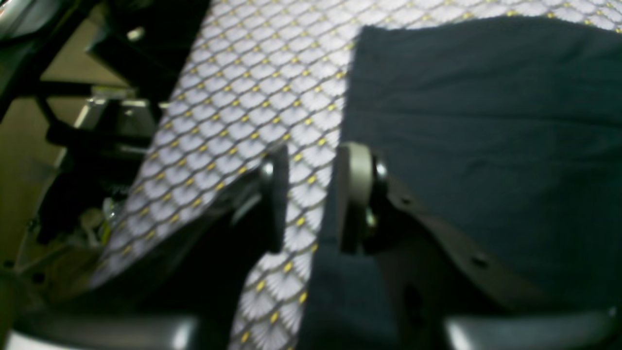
- distance camera to the spot at x=170, y=228: 10.5 inches
- measured depth of the spot at x=516, y=134: 8.6 inches
- depth to the spot at x=328, y=199: 9.4 inches
- camera range to the spot at x=477, y=99: 9.3 inches
